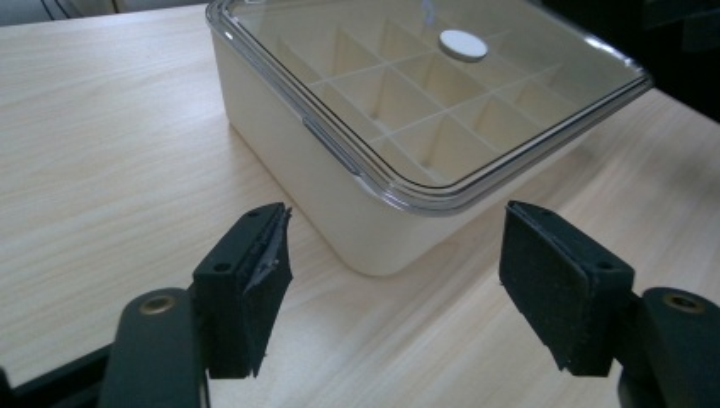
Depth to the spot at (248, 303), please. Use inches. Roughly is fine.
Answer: Close to 3 in.
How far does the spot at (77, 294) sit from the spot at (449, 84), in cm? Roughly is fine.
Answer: It's about 29 cm.
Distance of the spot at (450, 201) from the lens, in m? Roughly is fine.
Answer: Estimated at 0.16 m.
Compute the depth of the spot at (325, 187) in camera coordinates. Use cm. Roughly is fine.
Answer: Looks like 19 cm.
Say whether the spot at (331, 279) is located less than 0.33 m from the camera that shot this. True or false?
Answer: true
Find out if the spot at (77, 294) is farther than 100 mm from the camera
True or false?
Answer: true
